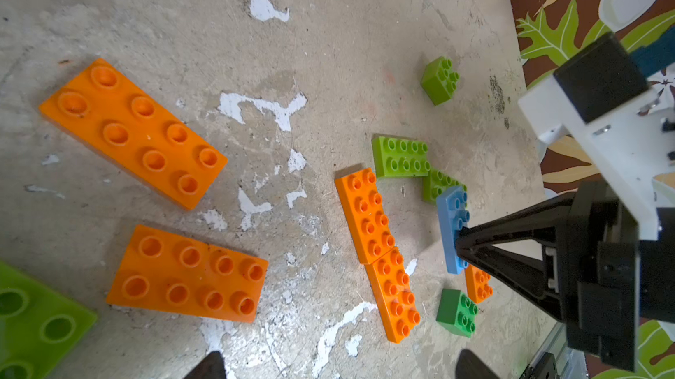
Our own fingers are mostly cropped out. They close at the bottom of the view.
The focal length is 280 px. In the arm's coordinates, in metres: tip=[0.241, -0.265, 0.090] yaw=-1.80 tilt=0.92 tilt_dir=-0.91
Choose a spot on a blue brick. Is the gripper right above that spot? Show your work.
Blue brick: at (453, 224)
Spot straight below the gripper: (253, 330)
Error right in the image ≈ 0.147 m
Error up in the image ≈ 0.065 m
Image right, in the arm's axes = (cos(yaw), sin(yaw)) = (cos(-1.80), sin(-1.80)) = (-0.227, -0.974)
Image up, in the arm's axes = (-sin(yaw), cos(yaw)) = (0.974, -0.227)
Move = error right · image right + error up · image up = 0.147 · (-0.227, -0.974) + 0.065 · (0.974, -0.227) = (0.030, -0.158) m
Goal = tip + move = (0.241, -0.265) + (0.030, -0.158) = (0.271, -0.423) m
Length of the move = √(0.030² + (-0.158)²) = 0.161 m
Lined up (within 0.02 m)? 0.161 ≥ 0.02, so no
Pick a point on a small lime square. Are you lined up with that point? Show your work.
Small lime square: at (439, 80)
Spot straight below the gripper: (253, 330)
Error right in the image ≈ 0.170 m
Error up in the image ≈ 0.209 m
Image right, in the arm's axes = (cos(yaw), sin(yaw)) = (cos(-1.80), sin(-1.80)) = (-0.227, -0.974)
Image up, in the arm's axes = (-sin(yaw), cos(yaw)) = (0.974, -0.227)
Move = error right · image right + error up · image up = 0.170 · (-0.227, -0.974) + 0.209 · (0.974, -0.227) = (0.165, -0.213) m
Goal = tip + move = (0.241, -0.265) + (0.165, -0.213) = (0.406, -0.478) m
Length of the move = √(0.165² + (-0.213)²) = 0.269 m
Lined up (within 0.02 m)? 0.269 ≥ 0.02, so no
